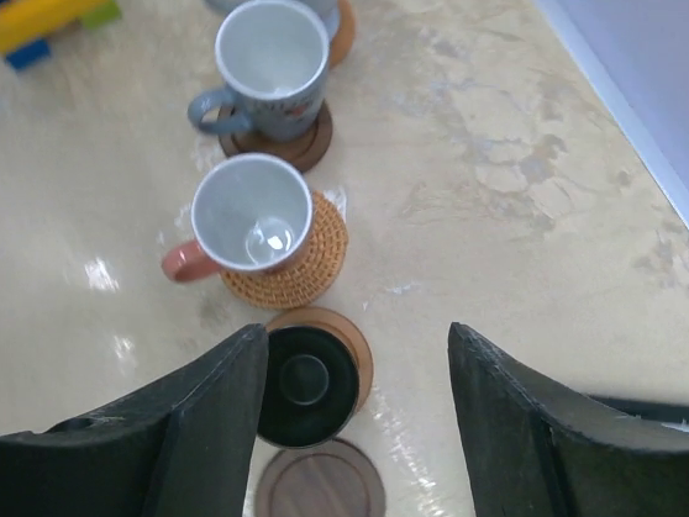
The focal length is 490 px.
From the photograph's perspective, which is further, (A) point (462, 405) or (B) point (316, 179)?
(B) point (316, 179)

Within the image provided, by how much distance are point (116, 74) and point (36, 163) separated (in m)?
0.093

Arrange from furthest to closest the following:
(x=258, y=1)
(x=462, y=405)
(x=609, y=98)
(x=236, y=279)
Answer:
(x=609, y=98) → (x=236, y=279) → (x=258, y=1) → (x=462, y=405)

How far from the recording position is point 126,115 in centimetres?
39.0

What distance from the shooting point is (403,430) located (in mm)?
345

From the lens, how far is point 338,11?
41.0 cm

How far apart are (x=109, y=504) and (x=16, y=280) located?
369 millimetres

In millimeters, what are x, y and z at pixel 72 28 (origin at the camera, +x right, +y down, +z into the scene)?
(-220, -185, 403)

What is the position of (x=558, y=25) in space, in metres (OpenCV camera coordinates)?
(0.189, -0.206, 0.425)

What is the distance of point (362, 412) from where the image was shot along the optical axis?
1.139ft

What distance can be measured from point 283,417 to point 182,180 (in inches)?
7.98

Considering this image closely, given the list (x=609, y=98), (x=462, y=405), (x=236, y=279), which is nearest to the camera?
(x=462, y=405)

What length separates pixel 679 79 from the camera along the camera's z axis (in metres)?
0.376

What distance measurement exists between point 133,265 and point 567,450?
1.166 feet

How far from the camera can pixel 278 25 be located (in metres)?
0.320

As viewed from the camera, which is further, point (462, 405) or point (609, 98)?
point (609, 98)

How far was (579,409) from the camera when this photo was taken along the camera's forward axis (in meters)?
0.079

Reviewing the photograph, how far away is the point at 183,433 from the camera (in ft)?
0.261

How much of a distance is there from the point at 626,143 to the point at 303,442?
1.164 ft

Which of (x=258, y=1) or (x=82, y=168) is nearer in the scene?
(x=258, y=1)

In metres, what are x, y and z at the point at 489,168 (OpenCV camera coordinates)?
(0.117, -0.073, 0.391)

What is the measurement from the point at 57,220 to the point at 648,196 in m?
0.467

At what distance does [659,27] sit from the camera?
0.372m
